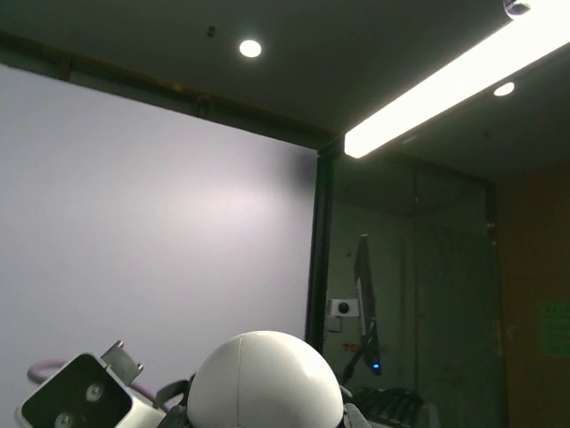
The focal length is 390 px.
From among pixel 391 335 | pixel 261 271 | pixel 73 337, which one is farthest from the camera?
pixel 391 335

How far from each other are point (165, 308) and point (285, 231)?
0.957ft

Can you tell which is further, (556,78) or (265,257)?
(556,78)

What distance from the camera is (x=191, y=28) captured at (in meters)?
2.00

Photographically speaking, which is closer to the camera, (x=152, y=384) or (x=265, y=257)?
(x=152, y=384)

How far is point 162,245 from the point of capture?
0.71 metres

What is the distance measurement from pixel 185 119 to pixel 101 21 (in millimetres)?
1660

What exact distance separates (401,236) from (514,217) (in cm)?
117.0

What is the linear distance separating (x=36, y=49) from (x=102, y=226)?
2.20m

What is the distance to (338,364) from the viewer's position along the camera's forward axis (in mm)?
2794

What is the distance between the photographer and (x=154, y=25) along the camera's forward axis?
200.5 cm

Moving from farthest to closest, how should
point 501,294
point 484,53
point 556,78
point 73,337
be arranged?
point 501,294, point 556,78, point 73,337, point 484,53

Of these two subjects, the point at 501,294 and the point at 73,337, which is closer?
the point at 73,337

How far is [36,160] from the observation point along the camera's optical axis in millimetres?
648

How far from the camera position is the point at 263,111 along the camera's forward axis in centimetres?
275.7

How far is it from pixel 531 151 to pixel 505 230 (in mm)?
820

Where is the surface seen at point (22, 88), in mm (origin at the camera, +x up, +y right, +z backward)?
(224, -469, -666)

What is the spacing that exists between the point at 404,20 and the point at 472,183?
7.891 ft

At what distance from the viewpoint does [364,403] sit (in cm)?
77.9

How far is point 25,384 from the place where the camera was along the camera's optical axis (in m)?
0.57

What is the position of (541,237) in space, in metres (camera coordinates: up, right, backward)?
(-0.200, 2.163, -3.345)

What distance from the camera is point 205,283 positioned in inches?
28.76

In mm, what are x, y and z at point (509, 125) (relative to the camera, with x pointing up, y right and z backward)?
(645, 1636, -2889)
